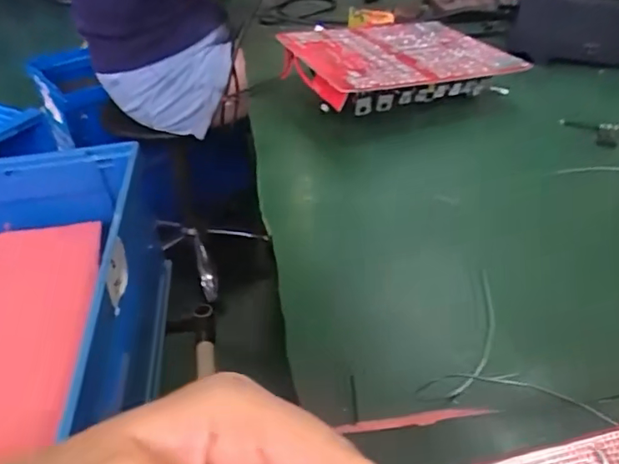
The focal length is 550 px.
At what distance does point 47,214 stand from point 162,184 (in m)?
0.71

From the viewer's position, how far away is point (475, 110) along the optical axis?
1.741 ft

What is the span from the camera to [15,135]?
1.14 metres

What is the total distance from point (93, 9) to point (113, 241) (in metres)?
0.76

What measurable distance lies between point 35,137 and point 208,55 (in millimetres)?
396

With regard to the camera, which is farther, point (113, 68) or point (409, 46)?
point (113, 68)

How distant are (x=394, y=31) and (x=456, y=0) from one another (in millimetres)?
233

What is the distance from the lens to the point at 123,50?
1.07 m

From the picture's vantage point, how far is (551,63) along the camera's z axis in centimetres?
61.6

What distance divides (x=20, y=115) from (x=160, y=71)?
35.3 centimetres

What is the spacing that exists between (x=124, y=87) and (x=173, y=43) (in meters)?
0.14

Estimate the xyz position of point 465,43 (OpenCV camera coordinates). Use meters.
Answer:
(0.162, -0.196, 0.574)

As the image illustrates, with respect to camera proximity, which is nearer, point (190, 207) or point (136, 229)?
point (136, 229)

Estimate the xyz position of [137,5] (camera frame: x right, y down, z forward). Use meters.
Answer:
(-0.334, -0.440, 1.068)

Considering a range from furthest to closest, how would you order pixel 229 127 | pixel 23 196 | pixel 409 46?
pixel 229 127, pixel 23 196, pixel 409 46

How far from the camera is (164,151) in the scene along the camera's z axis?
4.853 ft

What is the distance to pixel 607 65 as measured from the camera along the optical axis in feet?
1.97

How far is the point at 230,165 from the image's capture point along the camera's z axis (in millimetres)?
1441

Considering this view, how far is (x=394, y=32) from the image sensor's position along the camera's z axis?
62.0 cm

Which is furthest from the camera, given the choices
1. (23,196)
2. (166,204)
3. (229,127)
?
(166,204)

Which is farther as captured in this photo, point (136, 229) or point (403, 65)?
point (136, 229)

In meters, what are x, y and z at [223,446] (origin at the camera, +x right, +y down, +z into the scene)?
(-0.023, 0.058, 0.149)

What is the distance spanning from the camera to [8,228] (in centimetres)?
79.9
